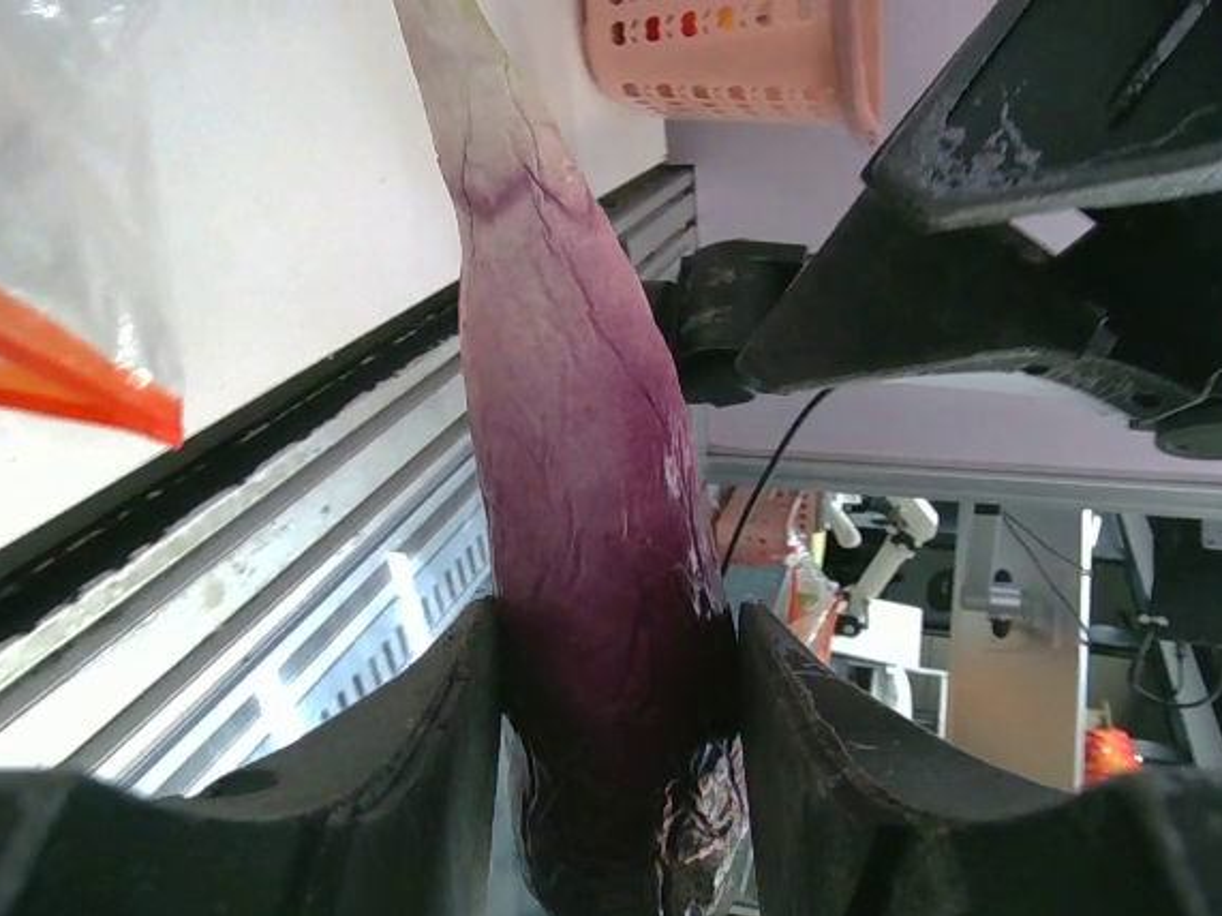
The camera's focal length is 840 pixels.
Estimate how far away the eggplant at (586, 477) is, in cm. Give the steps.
True size ~ 3.4 cm
Endpoints: (484, 492), (693, 462)
Apparent size = sqrt((693 - 484)**2 + (492 - 462)**2) = 211 px
Distance from the camera = focal length * true size / apparent size = 840 * 3.4 / 211 = 13.5 cm
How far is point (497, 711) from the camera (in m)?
0.13
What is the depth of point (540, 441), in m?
0.13
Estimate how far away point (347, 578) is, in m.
0.35
